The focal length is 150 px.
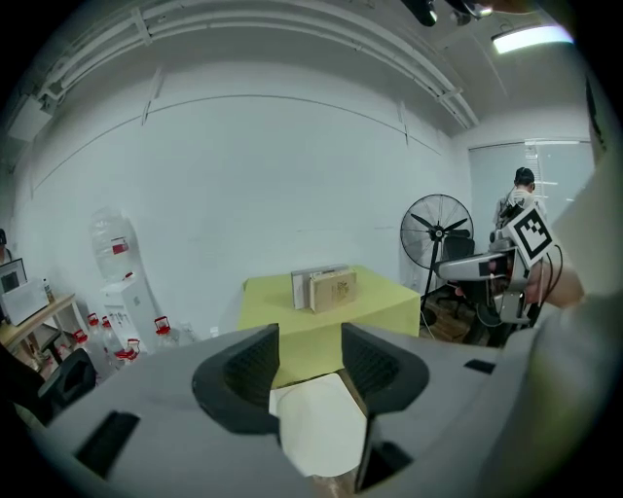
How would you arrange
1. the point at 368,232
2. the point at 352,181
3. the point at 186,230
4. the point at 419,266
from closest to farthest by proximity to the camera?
the point at 186,230 < the point at 352,181 < the point at 368,232 < the point at 419,266

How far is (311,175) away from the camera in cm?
110.0

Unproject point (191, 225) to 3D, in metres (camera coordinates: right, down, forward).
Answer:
(-0.877, -0.180, 0.890)

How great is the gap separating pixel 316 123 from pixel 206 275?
154.1 cm

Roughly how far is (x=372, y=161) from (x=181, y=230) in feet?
5.72

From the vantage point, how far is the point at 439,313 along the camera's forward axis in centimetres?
153.5

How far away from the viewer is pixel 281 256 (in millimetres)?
1141

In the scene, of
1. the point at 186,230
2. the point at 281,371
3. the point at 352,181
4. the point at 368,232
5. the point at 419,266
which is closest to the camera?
the point at 281,371

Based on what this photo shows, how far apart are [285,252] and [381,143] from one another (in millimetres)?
1456

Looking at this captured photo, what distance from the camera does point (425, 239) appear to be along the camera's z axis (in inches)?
57.04

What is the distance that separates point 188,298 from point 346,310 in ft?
3.97

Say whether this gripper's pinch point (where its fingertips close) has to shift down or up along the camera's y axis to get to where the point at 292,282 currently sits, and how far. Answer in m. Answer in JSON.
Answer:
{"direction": "down", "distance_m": 0.093}

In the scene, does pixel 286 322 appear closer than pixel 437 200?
Yes

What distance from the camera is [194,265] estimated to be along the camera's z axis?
941 millimetres

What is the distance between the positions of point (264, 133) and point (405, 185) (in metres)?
1.52

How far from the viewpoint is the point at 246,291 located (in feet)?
2.82

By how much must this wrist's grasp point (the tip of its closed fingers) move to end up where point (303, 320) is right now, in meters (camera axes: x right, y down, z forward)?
(-0.044, 0.246, 0.473)

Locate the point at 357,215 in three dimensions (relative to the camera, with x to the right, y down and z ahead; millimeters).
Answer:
(420, -314, 1289)

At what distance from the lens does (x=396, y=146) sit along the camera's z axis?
4.289ft

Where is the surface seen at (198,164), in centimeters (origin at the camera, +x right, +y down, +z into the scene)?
(-82.7, -62.0, 82.4)

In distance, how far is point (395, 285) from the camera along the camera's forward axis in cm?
85.5

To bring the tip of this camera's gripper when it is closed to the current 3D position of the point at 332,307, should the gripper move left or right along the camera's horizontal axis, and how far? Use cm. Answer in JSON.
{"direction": "right", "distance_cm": 8.8}

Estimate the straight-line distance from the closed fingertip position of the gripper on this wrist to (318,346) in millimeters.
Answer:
582

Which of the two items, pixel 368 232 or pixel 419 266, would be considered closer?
pixel 368 232

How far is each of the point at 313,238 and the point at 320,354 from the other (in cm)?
83.8

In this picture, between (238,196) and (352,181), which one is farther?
(352,181)

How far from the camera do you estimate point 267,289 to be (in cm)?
88.4
